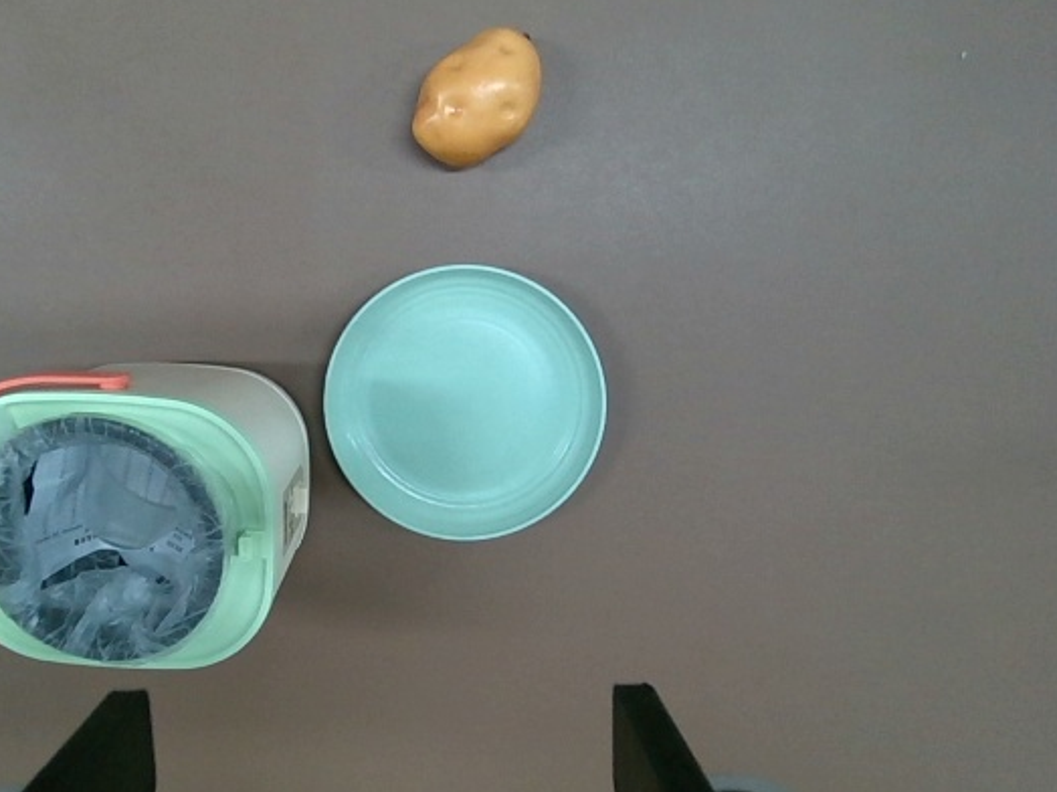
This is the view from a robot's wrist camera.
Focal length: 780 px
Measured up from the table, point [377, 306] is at 19 mm.
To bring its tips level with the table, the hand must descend 426 mm.
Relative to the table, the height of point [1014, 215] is 0 mm.
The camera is 567 mm above the table.
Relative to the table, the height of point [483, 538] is 24 mm.
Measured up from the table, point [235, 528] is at 181 mm.
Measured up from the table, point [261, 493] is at 167 mm.
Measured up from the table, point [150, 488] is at 185 mm.
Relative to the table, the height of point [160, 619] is 186 mm.
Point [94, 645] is 186 mm above the table.
